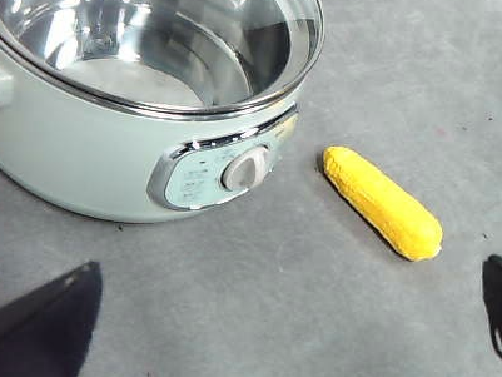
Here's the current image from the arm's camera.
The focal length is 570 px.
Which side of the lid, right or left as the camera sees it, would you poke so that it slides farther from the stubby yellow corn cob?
right
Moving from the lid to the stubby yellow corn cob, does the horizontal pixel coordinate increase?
yes
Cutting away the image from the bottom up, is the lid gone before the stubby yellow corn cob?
no
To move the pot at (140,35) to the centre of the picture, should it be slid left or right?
right
